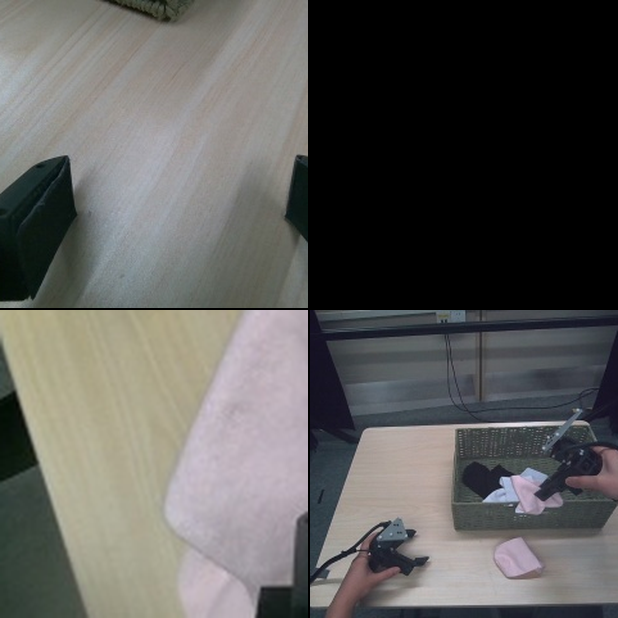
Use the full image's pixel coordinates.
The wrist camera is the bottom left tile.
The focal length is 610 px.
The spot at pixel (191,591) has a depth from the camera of 0.290 m.
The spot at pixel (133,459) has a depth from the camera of 0.339 m.
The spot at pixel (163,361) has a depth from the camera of 0.344 m.
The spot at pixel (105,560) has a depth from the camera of 0.332 m.
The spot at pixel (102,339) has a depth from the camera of 0.369 m.
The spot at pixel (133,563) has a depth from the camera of 0.323 m.
